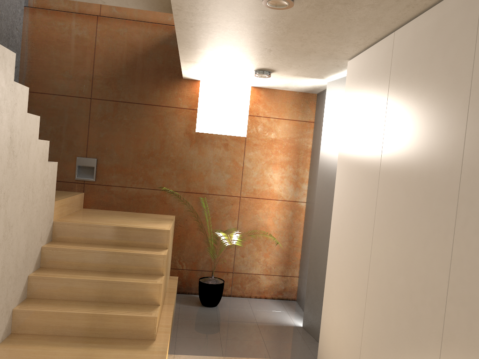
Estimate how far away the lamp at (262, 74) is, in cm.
409.7
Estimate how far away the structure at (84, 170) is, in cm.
476.8
